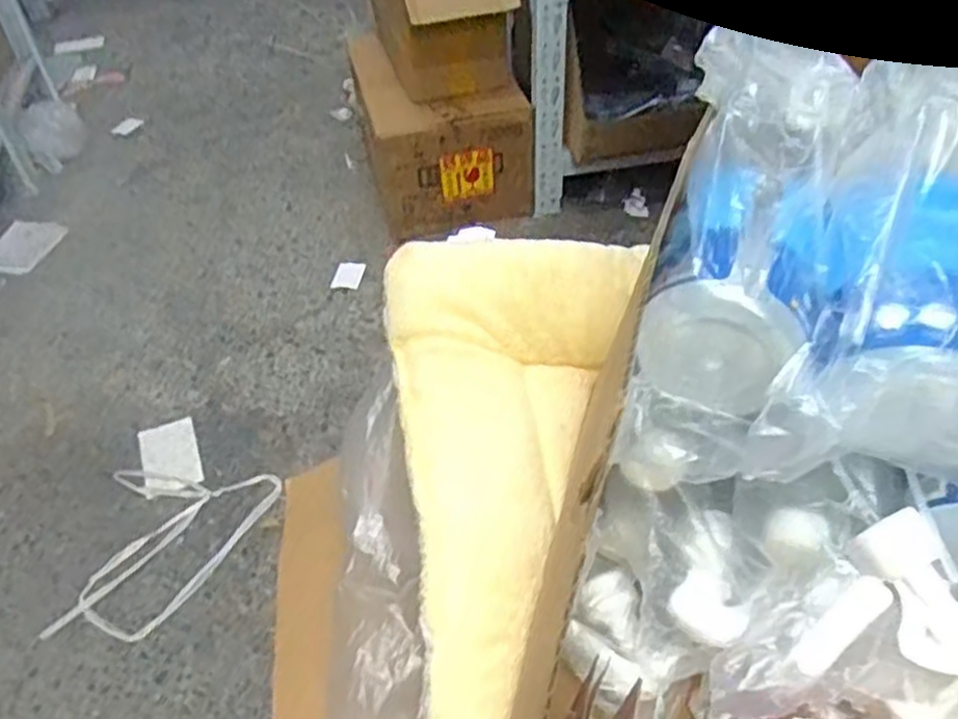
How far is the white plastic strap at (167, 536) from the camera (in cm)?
99.9
